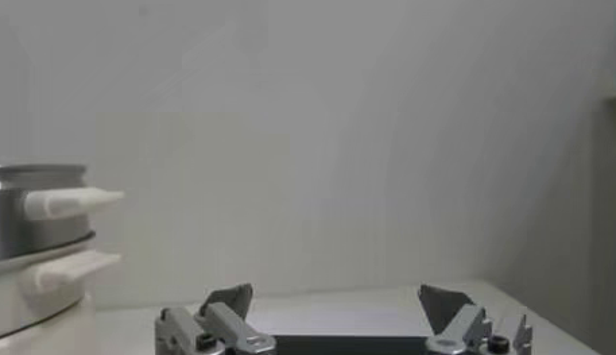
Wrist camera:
What's the range from the camera to pixel (57, 204)?
37.5 cm
Depth reading at pixel (50, 77)?
69.5 cm
Give me the range from the camera to pixel (189, 240).
71.1 cm
How far off is pixel (53, 80) from whoever took this picture?
69.5 cm
Taking 110 cm as the threshold, is pixel (608, 8) beyond it from the camera? Yes or no?
no
What's the depth to pixel (418, 60)?
70.4 cm
what is distance of pixel (526, 131) to the camera
71.3 cm
